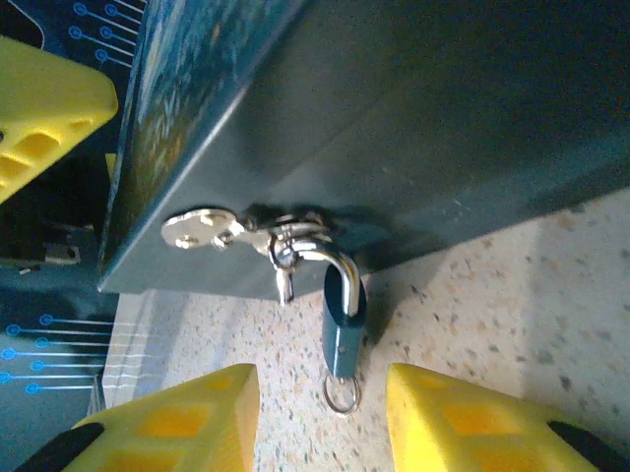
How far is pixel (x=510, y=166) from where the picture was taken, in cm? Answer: Looks like 6.7 cm.
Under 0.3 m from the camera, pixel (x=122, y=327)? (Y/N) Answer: N.
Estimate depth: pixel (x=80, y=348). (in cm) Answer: 63.0 cm, roughly.
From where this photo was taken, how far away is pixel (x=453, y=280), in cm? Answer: About 10.2 cm.
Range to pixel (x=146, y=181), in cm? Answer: The depth is 8.9 cm.
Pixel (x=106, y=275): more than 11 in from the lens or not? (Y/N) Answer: N.
